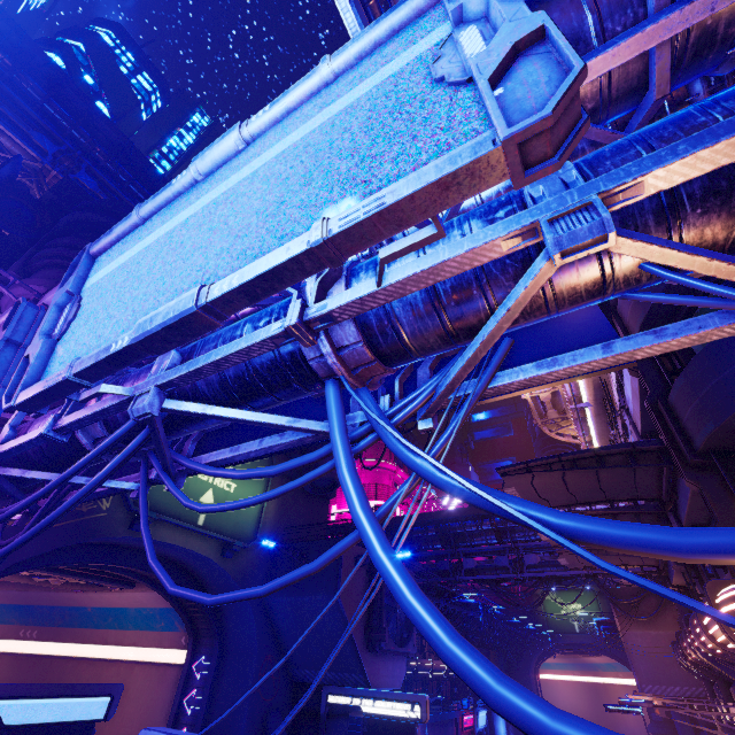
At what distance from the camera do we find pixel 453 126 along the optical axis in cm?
272

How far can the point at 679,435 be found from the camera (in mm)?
7797

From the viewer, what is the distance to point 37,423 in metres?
7.32

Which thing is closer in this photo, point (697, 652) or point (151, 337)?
point (151, 337)

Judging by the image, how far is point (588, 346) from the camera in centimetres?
440

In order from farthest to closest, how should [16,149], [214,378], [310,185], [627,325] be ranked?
[16,149] → [627,325] → [214,378] → [310,185]

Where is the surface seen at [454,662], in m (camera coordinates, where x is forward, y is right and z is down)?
(2.30, 0.54, 1.84)

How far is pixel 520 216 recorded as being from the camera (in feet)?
9.36

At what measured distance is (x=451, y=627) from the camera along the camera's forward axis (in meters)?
2.45

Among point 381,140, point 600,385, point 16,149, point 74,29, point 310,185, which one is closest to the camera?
point 381,140

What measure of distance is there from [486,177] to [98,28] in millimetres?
111664

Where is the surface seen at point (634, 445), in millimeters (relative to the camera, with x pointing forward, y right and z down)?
(9133, 6636, 1926)

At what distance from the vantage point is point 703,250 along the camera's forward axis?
8.96ft

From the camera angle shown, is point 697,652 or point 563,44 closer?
point 563,44

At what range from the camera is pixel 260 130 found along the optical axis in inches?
184

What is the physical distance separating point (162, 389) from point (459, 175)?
4299 mm

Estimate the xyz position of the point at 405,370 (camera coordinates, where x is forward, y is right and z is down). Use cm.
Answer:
(532, 56, 4)

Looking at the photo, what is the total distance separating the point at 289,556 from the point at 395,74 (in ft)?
68.7

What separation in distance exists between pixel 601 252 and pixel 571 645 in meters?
70.2

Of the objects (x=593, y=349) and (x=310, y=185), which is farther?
(x=593, y=349)

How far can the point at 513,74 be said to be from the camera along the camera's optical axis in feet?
8.14

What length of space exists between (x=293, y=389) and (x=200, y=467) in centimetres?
249

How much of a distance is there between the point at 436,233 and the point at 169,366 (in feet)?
13.0
